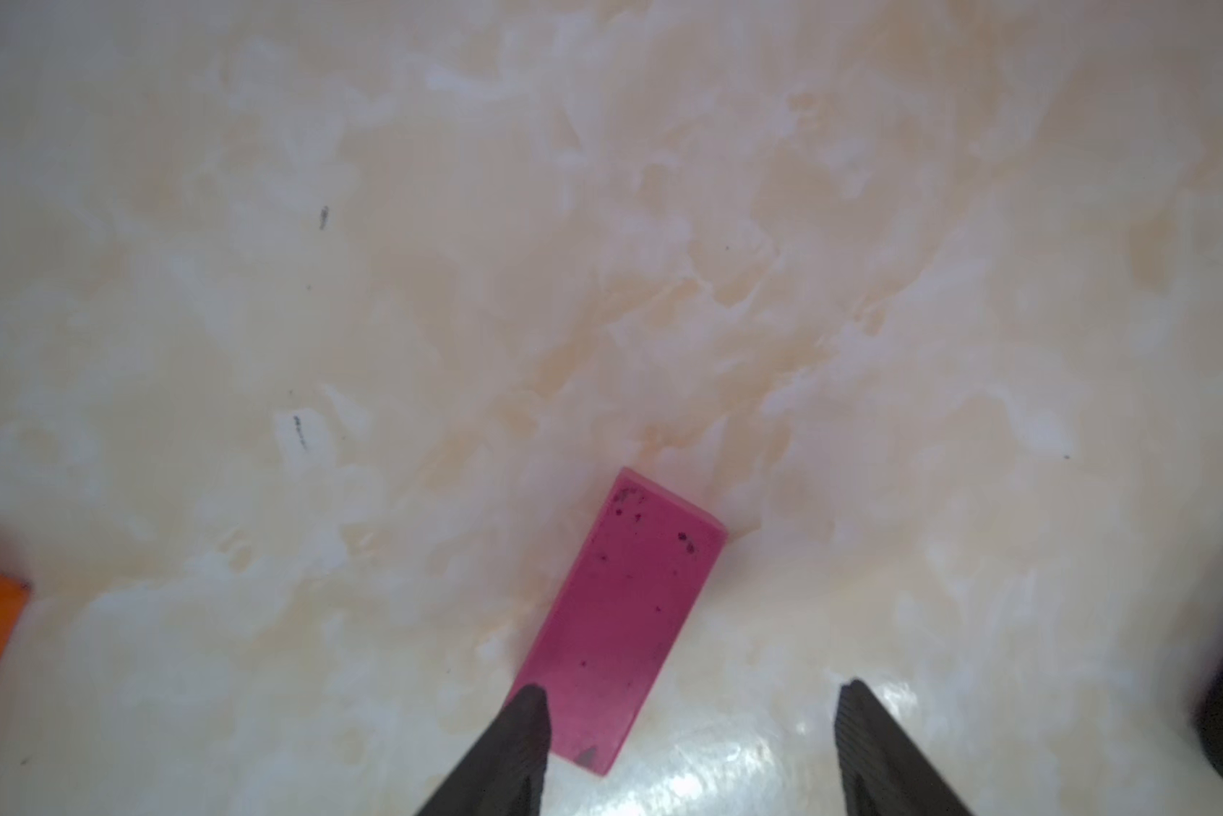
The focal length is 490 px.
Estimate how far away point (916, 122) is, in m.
0.12
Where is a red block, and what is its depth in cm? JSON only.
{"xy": [655, 540], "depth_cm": 11.0}
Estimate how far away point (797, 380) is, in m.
0.12
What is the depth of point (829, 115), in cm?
12.2
